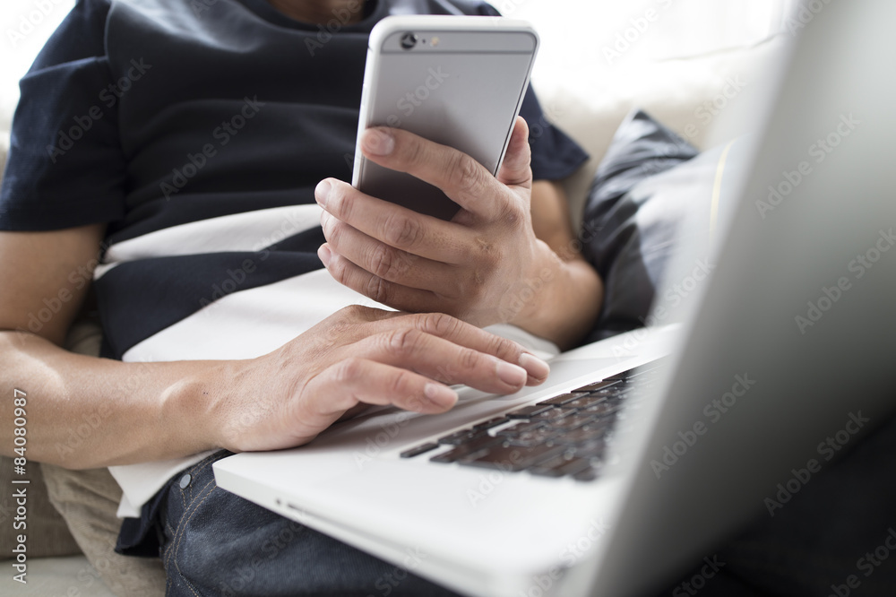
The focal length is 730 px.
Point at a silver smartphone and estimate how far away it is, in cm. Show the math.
Location: (443, 95)
Edge pixels: (373, 195), (496, 18)
Size in the image = sqrt((496 - 373)^2 + (195 - 18)^2) = 216 px
True size: about 8.7 cm
Distance from the camera = focal length * true size / size in the image = 730 * 8.7 / 216 = 29.4 cm
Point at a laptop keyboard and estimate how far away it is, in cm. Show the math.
Location: (547, 431)
Edge pixels: (402, 456), (653, 383)
Size in the image = sqrt((653 - 402)^2 + (456 - 383)^2) = 261 px
True size: about 9.1 cm
Distance from the camera = focal length * true size / size in the image = 730 * 9.1 / 261 = 25.5 cm
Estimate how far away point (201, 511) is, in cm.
31.9
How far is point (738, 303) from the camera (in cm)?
17.3
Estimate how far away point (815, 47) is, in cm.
16.1
